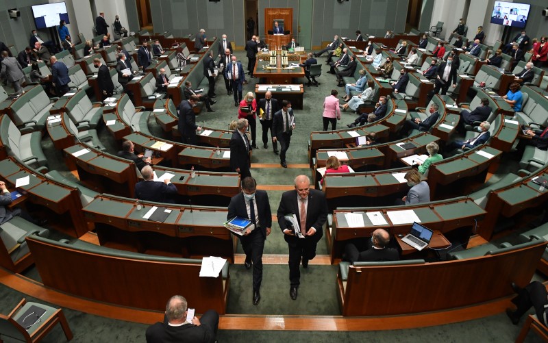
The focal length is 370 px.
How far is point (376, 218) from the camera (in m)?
4.859
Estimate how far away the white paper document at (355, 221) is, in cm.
484.0
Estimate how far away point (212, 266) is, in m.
3.838
